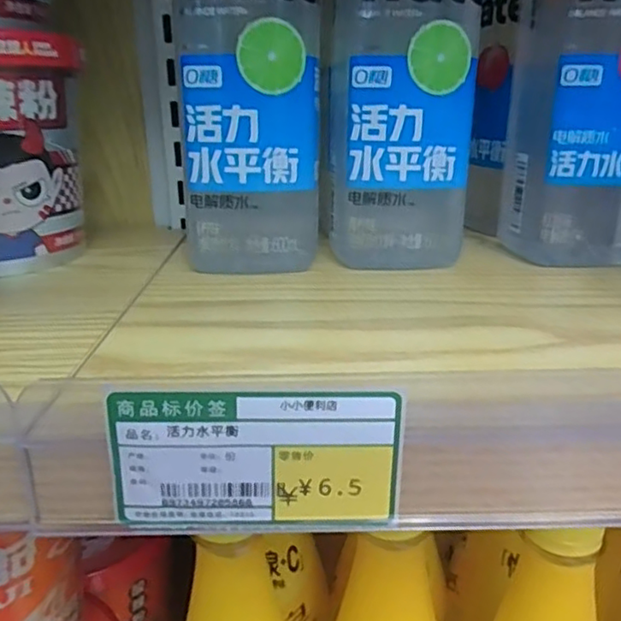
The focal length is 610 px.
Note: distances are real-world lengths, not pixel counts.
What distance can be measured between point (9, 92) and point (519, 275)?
0.26 meters

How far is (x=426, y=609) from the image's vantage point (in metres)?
0.25

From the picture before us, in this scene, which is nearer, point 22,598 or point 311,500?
point 311,500

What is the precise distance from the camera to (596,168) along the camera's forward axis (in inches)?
11.50

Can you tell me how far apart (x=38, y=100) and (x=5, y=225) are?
0.204 ft

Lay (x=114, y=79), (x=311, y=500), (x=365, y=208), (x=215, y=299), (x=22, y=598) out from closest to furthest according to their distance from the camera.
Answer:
(x=311, y=500) < (x=22, y=598) < (x=215, y=299) < (x=365, y=208) < (x=114, y=79)

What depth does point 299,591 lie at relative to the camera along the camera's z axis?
0.32 m

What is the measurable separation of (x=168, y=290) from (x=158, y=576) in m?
0.19

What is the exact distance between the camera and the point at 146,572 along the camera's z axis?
351 millimetres

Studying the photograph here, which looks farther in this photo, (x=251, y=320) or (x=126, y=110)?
(x=126, y=110)

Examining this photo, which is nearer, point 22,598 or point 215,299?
point 22,598

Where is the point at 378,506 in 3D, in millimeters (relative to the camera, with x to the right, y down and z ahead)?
(17, 50, 156)

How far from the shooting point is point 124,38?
1.303 ft

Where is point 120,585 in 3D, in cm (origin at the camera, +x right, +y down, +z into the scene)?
(-10.6, 15.3, 34.0)

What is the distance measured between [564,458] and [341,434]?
5.9cm

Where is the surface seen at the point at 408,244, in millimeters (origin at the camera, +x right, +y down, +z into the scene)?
(48, -33, 300)

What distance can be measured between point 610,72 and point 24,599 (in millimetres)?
322

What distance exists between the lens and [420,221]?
29.7 cm

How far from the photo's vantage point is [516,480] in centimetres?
16.0

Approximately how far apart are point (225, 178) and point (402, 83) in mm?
91

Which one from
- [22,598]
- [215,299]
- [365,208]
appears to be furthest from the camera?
[365,208]

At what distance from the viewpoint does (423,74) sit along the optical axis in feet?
0.90

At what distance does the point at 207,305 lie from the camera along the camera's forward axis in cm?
25.9
